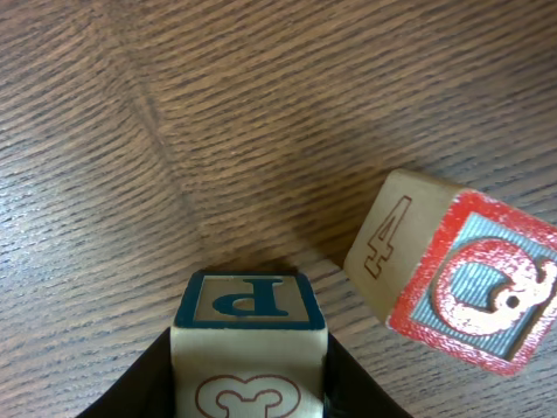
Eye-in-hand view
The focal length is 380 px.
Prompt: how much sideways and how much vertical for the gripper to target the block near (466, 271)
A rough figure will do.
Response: Right 4cm, up 3cm

